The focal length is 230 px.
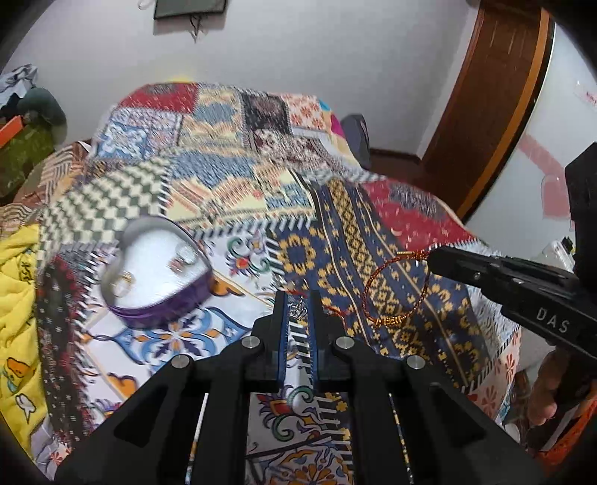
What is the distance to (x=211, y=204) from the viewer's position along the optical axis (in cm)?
23.5

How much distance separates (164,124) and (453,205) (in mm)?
1953

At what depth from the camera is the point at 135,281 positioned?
0.152 m

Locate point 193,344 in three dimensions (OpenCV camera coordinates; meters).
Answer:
(-0.083, 0.081, 0.153)

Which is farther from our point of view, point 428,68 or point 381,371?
point 428,68

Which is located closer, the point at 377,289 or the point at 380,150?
the point at 377,289

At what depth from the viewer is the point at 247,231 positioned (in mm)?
232

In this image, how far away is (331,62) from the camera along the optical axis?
1153mm

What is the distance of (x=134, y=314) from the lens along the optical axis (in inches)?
5.20

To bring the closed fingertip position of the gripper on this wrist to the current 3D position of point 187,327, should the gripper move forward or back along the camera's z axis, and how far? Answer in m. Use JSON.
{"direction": "forward", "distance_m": 0.030}

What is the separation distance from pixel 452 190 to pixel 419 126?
2.249 ft

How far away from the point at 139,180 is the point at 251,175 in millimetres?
147

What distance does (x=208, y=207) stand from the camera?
0.234m

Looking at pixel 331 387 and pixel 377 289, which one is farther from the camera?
pixel 377 289

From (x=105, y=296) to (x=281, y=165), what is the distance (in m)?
0.282

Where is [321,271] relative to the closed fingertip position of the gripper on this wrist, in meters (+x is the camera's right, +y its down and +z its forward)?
(0.024, -0.002, 0.113)

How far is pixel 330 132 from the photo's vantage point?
699 mm

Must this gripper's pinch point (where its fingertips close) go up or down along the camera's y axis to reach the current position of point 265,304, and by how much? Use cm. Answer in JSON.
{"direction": "down", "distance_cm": 2.2}

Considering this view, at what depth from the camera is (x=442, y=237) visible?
26.5 centimetres

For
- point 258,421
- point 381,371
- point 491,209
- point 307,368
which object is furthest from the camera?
point 491,209

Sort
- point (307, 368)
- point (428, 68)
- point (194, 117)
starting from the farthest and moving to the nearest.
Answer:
point (428, 68) > point (194, 117) > point (307, 368)

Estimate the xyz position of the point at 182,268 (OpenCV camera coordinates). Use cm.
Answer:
(-9.9, 2.3, 17.4)

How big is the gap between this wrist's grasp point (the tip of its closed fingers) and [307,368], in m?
0.076

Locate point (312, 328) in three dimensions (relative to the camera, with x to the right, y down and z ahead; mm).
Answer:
(5, 36, 90)

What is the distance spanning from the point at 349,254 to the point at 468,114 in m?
1.923

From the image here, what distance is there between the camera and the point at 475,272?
0.337 feet

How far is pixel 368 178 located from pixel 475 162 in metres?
1.526
